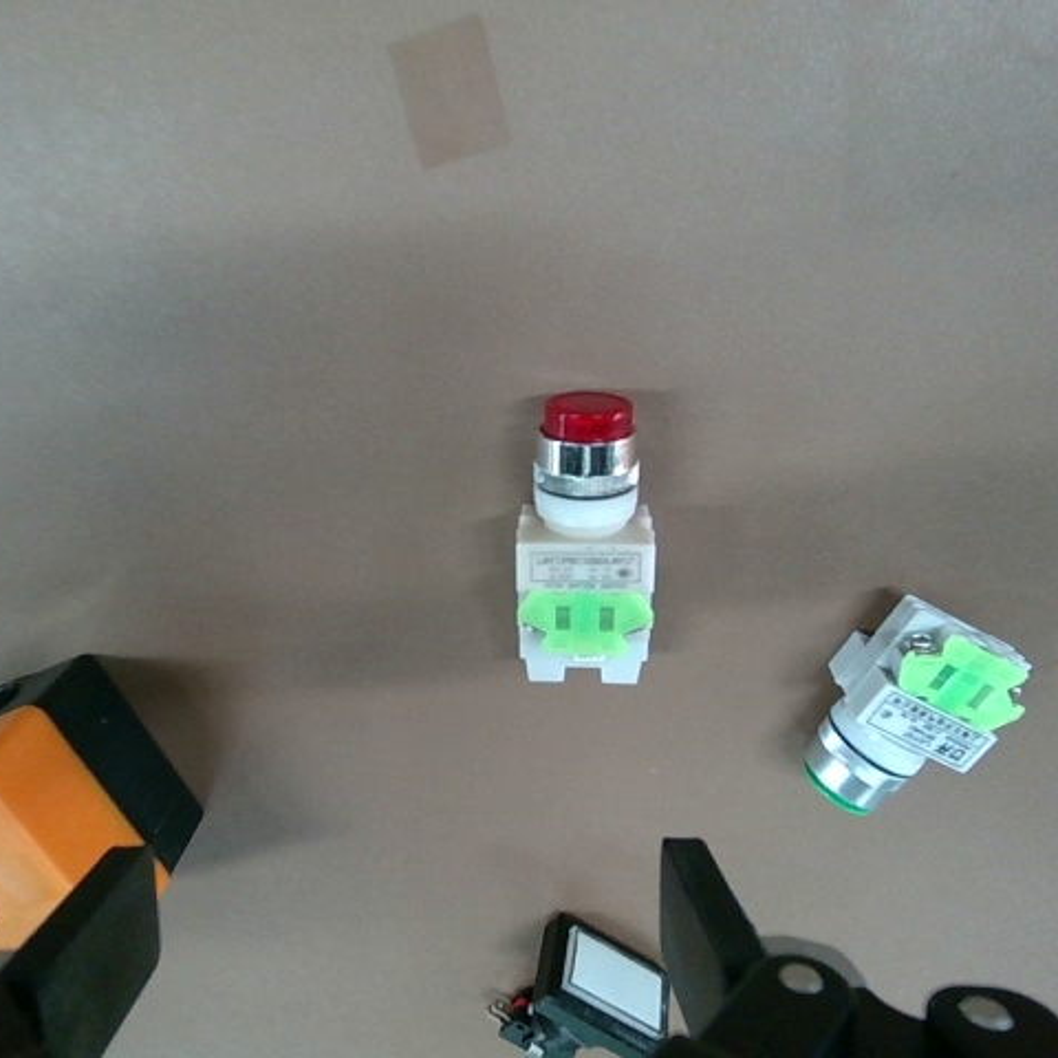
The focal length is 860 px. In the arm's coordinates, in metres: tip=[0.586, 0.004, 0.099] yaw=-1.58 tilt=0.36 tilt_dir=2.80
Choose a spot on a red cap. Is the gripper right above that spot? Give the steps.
Red cap: pixel (576, 417)
Spot straight below the gripper: (475, 593)
Error right in the picture ≈ 0.028 m
Error up in the picture ≈ 0.062 m
Picture right, in the arm's axes = (cos(yaw), sin(yaw)) = (cos(-1.58), sin(-1.58)) = (-0.009, -1.000)
Picture up, in the arm's axes = (-sin(yaw), cos(yaw)) = (1.000, -0.009)
Move = error right × picture right + error up × picture up = 0.028 × (-0.009, -1.000) + 0.062 × (1.000, -0.009) = (0.062, -0.029) m
New position = tip + move = (0.586, 0.004) + (0.062, -0.029) = (0.648, -0.025) m
Length of the move = √(0.062² + (-0.029)²) = 0.068 m
Lined up (within 0.02 m)? 0.068 ≥ 0.02, so no
